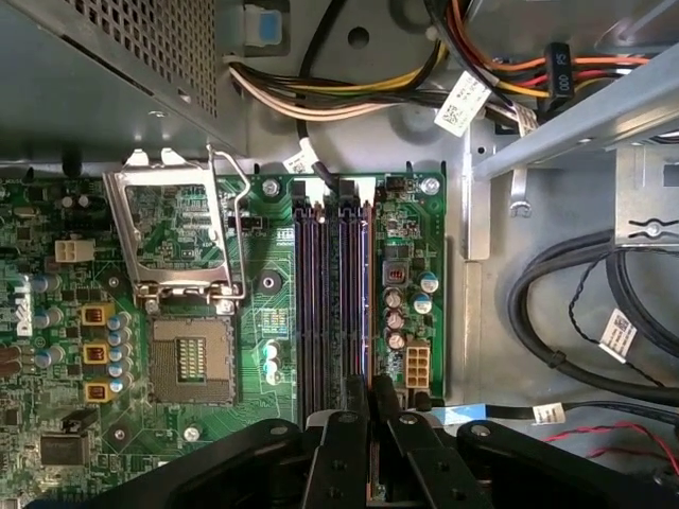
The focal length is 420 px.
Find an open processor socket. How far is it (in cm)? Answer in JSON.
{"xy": [192, 355], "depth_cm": 19.8}
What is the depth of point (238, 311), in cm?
19.6
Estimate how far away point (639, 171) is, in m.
0.143
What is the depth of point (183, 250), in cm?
19.6
